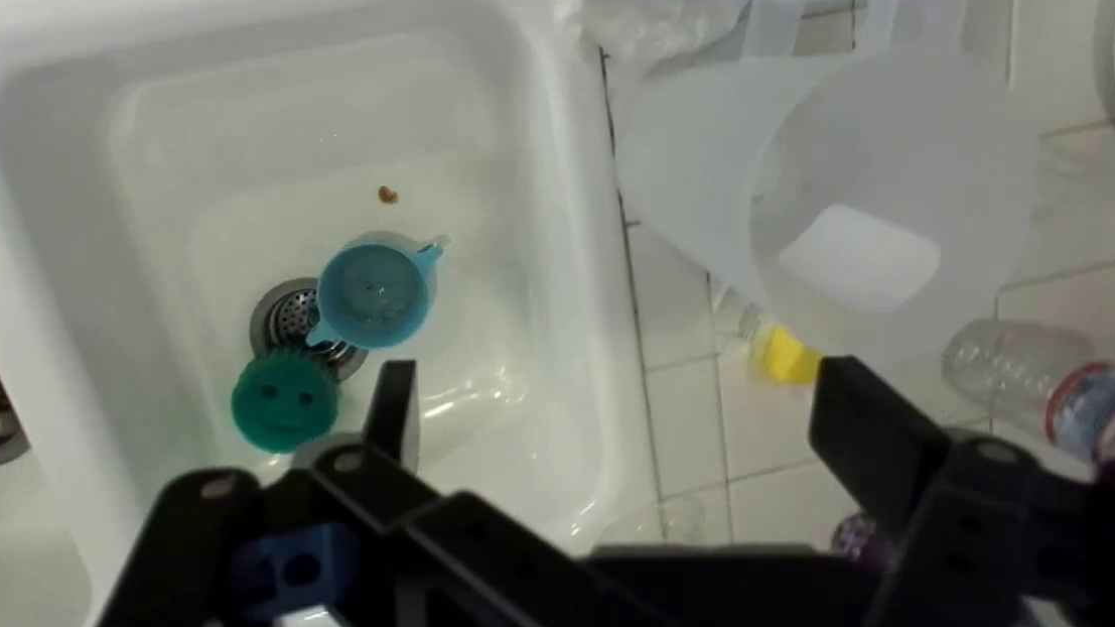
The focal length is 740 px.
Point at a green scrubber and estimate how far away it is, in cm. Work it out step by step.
Location: (283, 402)
Endpoints: (235, 426), (330, 373)
Span in the image = √((330 − 235)² + (426 − 373)²) = 109 px
Actual span ≈ 10.0 cm
Depth = focal length × actual span / span in the image = 740 × 10.0 / 109 = 67.9 cm
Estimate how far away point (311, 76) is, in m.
0.60
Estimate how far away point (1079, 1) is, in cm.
48.9
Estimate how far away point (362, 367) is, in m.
0.70
